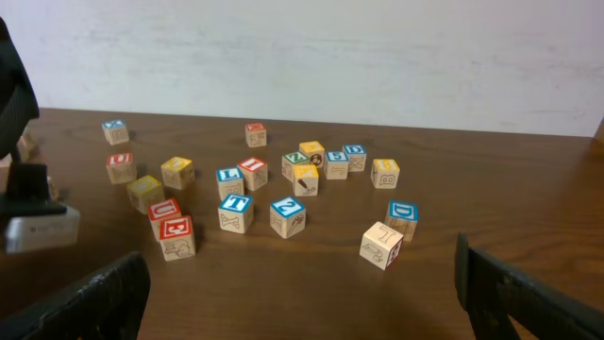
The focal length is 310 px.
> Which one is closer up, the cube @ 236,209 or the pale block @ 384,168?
The cube, I think.
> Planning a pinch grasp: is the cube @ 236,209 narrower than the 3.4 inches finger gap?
yes
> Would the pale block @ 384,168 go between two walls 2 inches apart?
yes
